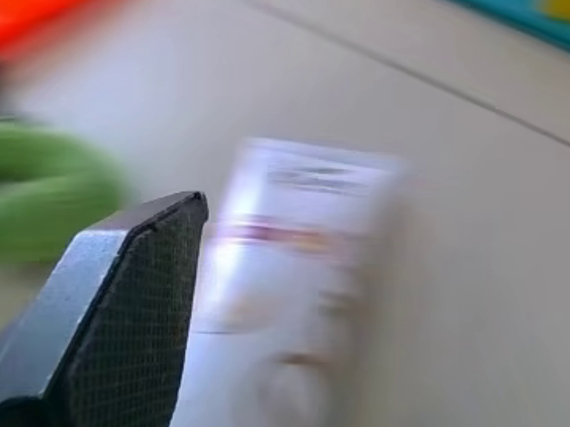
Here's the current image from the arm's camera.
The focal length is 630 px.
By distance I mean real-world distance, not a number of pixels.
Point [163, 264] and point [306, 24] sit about 11.0 inches from each other.
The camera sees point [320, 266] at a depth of 7.6 inches.
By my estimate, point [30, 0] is 12.3 inches from the camera.
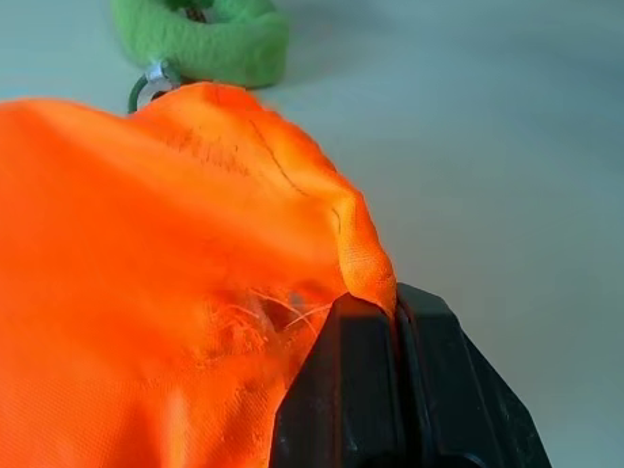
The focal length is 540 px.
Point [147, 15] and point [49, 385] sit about 6.0 inches from each other.
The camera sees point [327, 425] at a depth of 2.5 inches.
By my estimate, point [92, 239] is 4.6 inches from the camera.
